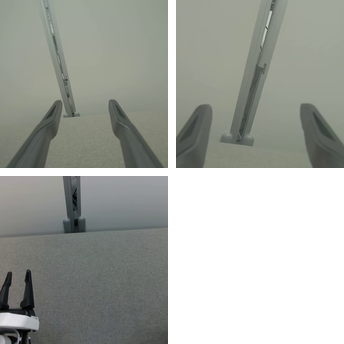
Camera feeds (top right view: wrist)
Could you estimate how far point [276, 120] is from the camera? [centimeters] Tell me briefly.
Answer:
The depth of point [276, 120] is 77.0 cm.
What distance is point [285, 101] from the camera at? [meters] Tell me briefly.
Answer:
The z-distance from the camera to point [285, 101] is 0.751 m.
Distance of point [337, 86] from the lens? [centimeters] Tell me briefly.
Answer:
Point [337, 86] lies at roughly 75.7 cm from the camera.
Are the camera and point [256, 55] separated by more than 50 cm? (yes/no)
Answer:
Yes.
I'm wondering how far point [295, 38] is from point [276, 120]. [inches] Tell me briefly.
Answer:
Measured point to point, point [276, 120] and point [295, 38] are 11.1 in apart.
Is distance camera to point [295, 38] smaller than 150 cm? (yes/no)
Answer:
Yes.
